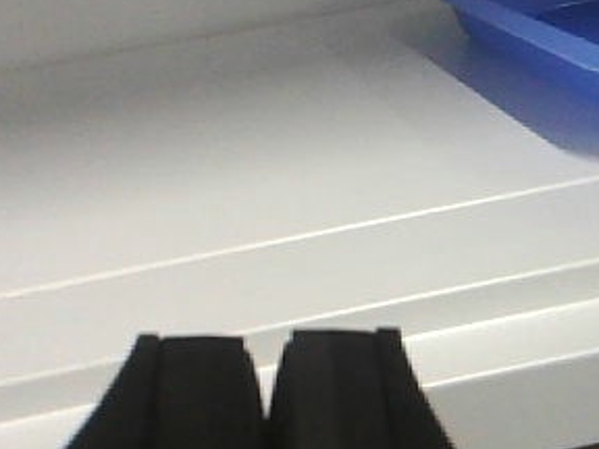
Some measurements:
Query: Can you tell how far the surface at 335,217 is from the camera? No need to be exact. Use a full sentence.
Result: Measured from the camera, the surface at 335,217 is 13 inches away.
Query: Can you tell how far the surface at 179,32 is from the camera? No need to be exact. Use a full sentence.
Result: Measured from the camera, the surface at 179,32 is 25 inches away.
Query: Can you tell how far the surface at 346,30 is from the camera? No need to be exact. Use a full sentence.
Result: Measured from the camera, the surface at 346,30 is 23 inches away.
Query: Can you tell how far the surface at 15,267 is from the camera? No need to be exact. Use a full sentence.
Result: Measured from the camera, the surface at 15,267 is 13 inches away.
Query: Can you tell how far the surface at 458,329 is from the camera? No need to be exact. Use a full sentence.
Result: Measured from the camera, the surface at 458,329 is 10 inches away.
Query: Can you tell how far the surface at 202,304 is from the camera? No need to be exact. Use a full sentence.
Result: Measured from the camera, the surface at 202,304 is 11 inches away.
